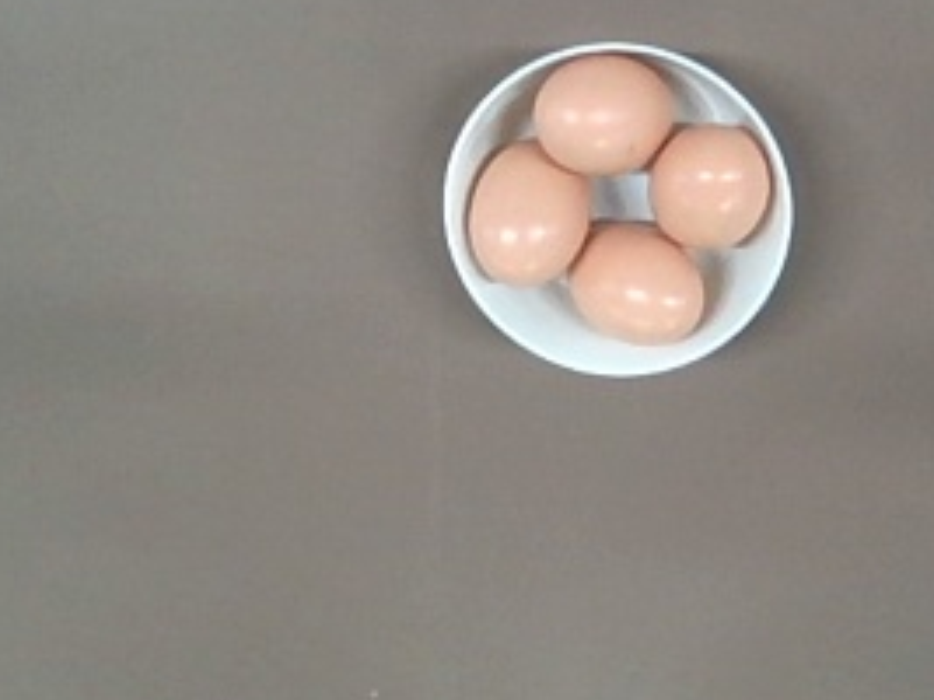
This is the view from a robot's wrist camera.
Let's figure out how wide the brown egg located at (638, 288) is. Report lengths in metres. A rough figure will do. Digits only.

0.05

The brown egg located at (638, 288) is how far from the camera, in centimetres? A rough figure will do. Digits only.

47

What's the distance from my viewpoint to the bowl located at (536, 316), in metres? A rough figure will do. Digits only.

0.49

